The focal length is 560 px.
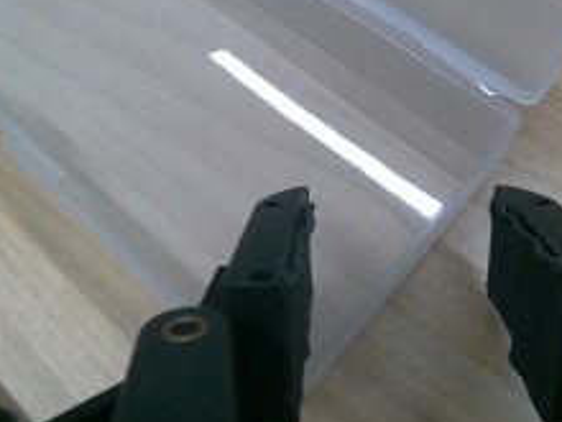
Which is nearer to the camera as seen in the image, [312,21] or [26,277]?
[26,277]

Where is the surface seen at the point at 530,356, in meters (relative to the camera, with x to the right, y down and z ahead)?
(0.036, 0.021, 0.077)

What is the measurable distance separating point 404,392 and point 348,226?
0.036 metres

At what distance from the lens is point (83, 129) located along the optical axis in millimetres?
136

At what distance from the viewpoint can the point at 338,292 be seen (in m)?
0.114

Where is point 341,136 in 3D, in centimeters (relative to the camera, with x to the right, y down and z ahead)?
(1.4, -1.7, 12.8)

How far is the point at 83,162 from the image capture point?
0.435 ft

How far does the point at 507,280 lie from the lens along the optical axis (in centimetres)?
8.4

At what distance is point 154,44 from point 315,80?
0.139 feet

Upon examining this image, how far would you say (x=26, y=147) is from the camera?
0.445 ft

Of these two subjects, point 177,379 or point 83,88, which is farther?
point 83,88

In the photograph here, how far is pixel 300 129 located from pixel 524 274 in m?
0.067

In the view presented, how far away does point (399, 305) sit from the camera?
0.365ft

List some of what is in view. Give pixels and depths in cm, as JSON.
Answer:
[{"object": "box", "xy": [131, 78], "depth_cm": 14.1}]

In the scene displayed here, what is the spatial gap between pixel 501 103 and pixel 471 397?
0.225 feet

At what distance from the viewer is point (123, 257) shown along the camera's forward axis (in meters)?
0.122

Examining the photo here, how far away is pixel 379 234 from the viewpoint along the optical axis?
4.65 inches

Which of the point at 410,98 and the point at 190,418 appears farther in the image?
the point at 410,98
